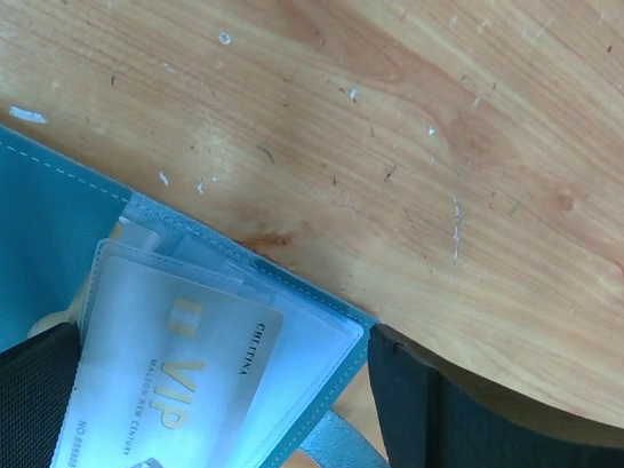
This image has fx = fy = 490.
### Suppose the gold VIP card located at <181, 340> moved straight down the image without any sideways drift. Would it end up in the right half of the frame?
no

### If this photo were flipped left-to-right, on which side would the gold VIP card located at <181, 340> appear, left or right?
right

